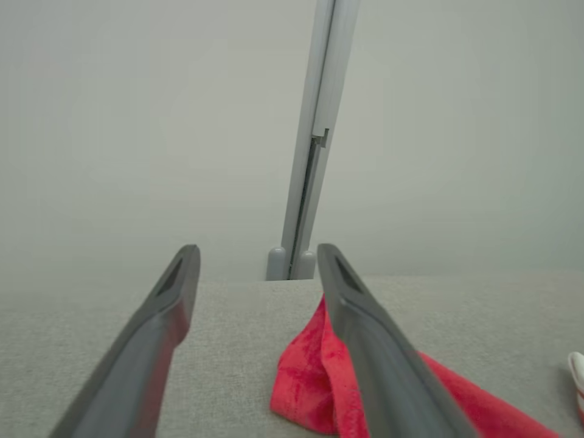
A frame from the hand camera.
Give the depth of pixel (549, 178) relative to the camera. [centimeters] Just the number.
75.5
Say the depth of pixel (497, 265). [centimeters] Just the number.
85.1
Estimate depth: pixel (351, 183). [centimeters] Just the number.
63.7
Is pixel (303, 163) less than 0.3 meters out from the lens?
nope
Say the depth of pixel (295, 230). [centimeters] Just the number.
67.3
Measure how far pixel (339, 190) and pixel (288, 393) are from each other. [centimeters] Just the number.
48.9
